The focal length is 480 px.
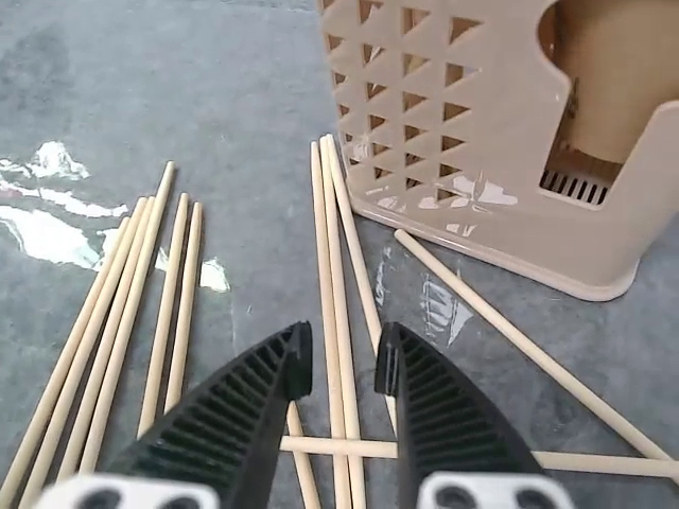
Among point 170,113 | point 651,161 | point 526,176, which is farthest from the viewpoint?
point 170,113

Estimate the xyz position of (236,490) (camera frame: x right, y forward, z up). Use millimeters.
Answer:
(-18, 75, -37)

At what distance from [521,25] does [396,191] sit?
0.10 meters

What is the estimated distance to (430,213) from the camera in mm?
225

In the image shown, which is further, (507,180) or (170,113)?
(170,113)

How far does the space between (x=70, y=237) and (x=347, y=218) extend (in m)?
0.15

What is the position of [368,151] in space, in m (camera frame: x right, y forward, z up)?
(0.008, 0.212, 0.046)

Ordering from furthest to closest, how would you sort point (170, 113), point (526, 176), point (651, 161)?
point (170, 113)
point (526, 176)
point (651, 161)

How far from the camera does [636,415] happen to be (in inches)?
7.35

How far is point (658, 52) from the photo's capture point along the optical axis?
123 mm

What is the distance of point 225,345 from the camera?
0.721 ft

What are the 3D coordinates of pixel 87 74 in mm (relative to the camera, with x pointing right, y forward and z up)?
(-193, 351, 132)

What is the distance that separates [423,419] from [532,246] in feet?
0.45

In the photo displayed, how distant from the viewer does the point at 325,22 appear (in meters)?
0.17

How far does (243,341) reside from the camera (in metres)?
0.22

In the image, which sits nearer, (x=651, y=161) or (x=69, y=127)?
(x=651, y=161)

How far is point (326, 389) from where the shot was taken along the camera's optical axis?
20.4cm

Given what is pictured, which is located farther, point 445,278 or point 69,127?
point 69,127

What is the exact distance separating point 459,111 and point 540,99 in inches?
1.14

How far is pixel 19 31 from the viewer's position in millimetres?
399

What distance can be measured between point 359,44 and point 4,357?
0.707 ft

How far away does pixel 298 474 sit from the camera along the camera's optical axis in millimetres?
185

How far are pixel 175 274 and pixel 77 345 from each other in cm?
5.4
